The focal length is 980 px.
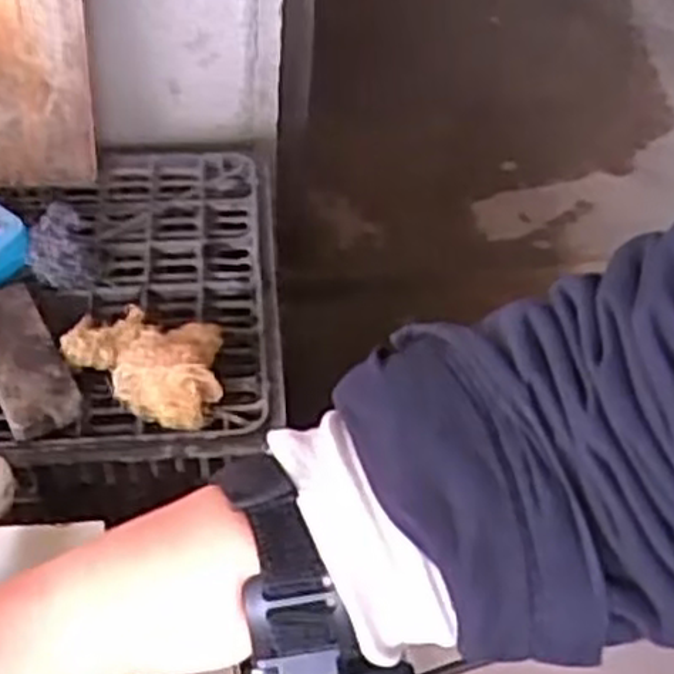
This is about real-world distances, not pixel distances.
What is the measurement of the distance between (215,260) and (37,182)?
197 millimetres

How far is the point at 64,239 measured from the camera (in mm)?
800

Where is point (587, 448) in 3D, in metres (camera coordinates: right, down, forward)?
(0.076, 0.035, 0.313)

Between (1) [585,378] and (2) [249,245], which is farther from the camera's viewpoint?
(2) [249,245]

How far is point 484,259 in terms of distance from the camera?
1.31 m

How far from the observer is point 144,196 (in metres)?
0.93

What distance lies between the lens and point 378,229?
4.435 ft

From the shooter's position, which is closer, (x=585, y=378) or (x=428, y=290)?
(x=585, y=378)

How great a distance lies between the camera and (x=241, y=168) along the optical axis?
952 mm

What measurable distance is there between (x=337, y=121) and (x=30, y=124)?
0.80m

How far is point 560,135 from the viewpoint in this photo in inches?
60.09

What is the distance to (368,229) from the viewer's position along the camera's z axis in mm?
1355

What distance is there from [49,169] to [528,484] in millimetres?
710

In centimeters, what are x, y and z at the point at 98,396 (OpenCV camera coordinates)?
(-18.5, 4.6, 74.4)

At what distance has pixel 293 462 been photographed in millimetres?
326

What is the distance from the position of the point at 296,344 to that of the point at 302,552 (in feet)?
3.16

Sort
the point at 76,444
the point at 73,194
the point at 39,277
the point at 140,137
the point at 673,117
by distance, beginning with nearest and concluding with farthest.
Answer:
the point at 76,444 < the point at 39,277 < the point at 73,194 < the point at 140,137 < the point at 673,117

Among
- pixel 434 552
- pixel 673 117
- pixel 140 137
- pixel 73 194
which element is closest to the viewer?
pixel 434 552

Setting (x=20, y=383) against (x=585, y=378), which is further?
(x=20, y=383)

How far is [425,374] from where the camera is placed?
1.091ft

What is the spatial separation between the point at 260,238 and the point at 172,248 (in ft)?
0.27

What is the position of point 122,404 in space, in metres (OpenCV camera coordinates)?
(-0.164, 0.051, 0.734)

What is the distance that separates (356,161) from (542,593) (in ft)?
3.97
